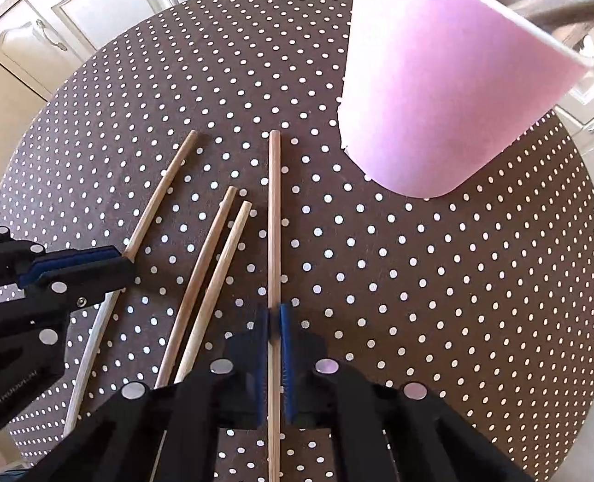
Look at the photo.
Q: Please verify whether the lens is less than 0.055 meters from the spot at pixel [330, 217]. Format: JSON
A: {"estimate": false}
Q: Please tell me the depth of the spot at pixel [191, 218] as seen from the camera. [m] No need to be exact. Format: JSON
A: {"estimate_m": 0.13}
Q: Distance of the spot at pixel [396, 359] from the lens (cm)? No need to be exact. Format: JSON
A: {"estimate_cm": 12}
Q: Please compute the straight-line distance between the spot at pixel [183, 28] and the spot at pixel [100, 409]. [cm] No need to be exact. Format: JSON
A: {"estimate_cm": 23}
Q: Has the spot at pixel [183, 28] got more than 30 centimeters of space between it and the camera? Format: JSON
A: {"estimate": false}
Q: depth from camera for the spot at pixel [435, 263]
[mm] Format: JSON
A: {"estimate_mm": 123}
